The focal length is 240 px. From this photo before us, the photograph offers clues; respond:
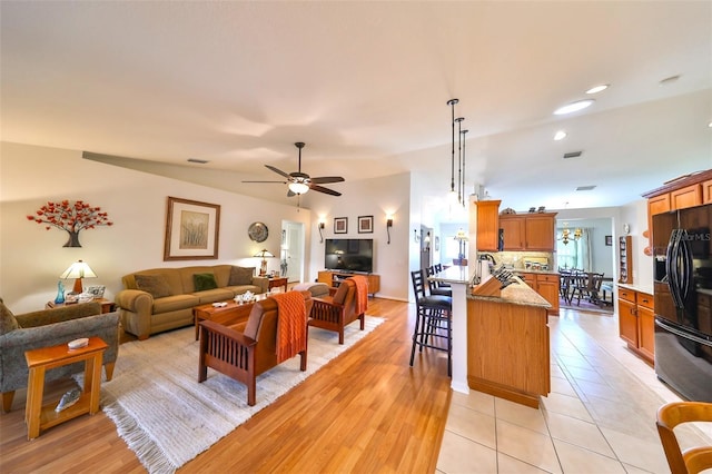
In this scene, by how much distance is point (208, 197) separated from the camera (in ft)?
17.3

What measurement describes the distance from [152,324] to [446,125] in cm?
505

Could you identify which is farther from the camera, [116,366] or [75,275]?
[75,275]

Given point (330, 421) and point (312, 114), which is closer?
point (330, 421)

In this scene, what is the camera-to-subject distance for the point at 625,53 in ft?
6.56

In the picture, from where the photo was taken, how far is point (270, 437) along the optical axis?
1695mm

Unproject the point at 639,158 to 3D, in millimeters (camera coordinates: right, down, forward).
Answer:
(5136, -1423, 4270)

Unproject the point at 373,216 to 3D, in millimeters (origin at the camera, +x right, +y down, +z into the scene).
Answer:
(483, -577, 6594)

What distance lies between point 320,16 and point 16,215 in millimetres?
4735

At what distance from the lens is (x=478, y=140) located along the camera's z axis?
408 centimetres

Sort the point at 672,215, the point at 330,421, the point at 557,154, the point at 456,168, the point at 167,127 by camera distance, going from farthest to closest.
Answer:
1. the point at 456,168
2. the point at 557,154
3. the point at 167,127
4. the point at 672,215
5. the point at 330,421

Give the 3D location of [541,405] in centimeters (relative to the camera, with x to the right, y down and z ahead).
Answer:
(162, 147, 205)

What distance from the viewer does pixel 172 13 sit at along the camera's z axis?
1.45 metres

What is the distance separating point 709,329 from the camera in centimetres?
190

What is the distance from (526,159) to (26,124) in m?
7.33

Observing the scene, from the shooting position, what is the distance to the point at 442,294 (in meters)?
3.36

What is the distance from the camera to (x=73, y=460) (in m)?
1.49

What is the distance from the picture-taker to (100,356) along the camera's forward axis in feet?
6.27

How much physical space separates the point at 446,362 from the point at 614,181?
233 inches

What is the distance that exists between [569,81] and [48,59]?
4.43m

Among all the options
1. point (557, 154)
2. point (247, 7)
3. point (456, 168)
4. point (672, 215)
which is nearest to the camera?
point (247, 7)

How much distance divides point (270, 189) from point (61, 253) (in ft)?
13.7

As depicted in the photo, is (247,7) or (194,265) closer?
(247,7)
